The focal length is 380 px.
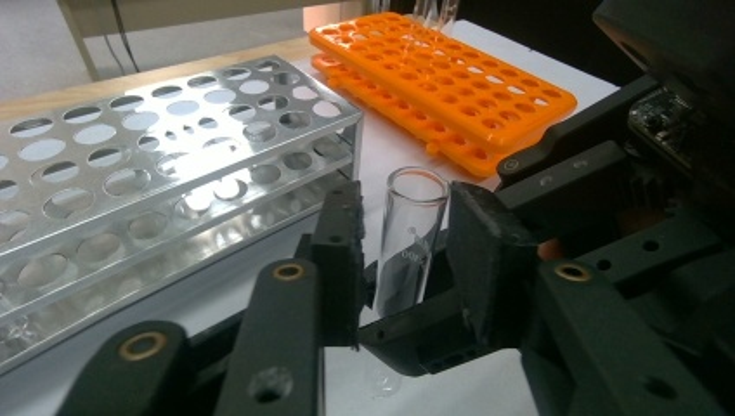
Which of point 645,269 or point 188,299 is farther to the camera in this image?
point 188,299

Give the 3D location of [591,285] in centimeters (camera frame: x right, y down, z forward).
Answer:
(3.9, 1.3, 6.5)

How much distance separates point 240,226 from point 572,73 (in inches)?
18.11

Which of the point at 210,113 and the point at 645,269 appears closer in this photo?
the point at 645,269

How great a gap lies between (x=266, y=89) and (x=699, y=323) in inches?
9.28

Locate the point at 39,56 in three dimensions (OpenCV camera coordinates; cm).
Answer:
(-156.0, -72.2, 177.8)

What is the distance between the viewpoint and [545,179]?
11.4 centimetres

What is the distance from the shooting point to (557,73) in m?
0.474

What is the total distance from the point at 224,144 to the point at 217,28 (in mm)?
2300

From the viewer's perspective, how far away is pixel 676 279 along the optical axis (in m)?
0.082

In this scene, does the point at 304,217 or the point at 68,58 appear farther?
the point at 68,58

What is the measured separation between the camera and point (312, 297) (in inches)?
2.62

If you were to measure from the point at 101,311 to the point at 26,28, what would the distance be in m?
2.657

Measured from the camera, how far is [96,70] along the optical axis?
4.390 feet

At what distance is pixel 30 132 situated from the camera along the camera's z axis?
193 mm

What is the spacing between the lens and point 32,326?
0.576 ft

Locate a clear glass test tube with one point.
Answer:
[411, 234]

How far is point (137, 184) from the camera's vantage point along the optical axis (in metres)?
0.174
